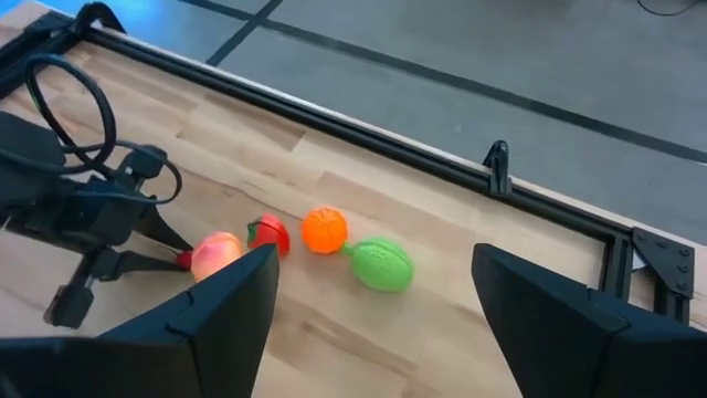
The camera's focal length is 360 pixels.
Input: Looking down the gripper's axis, how far ahead of the tips is the green fruit?
A: 14.9 centimeters B: 6.7 centimeters C: 10.0 centimeters D: 22.2 centimeters
Output: D: 22.2 centimeters
Input: I'm the arm. In my wrist camera, how far is the green fruit above or below where I'm pointing?
A: 13.4 centimeters up B: 13.4 centimeters down
Output: B: 13.4 centimeters down
